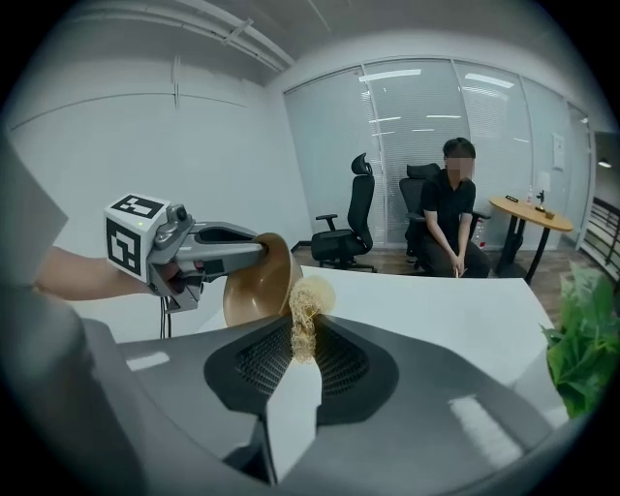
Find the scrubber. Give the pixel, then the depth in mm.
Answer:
(303, 323), 96 mm

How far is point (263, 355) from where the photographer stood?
0.065m

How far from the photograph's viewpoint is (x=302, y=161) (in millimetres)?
1882

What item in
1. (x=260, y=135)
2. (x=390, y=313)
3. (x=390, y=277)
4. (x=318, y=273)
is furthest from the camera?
(x=260, y=135)

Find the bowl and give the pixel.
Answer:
(254,283)

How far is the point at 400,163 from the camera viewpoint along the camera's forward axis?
1.370 metres

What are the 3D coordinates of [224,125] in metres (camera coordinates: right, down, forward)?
(-0.828, -1.171, 1.096)

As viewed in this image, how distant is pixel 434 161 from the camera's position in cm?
117.5

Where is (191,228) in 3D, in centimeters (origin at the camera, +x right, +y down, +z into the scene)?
(-15.7, -2.1, 16.7)

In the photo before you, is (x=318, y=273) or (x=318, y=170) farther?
(x=318, y=170)

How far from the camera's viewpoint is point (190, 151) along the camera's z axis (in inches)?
34.91

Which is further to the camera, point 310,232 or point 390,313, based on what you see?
point 310,232

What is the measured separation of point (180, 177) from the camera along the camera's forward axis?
2.825ft

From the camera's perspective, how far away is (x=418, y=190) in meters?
1.044

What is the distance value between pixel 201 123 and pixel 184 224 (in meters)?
1.507

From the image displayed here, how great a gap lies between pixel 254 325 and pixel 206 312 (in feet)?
4.755

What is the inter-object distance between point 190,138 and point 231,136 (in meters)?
0.434

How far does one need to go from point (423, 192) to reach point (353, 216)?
26.04 inches

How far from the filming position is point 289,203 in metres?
2.023
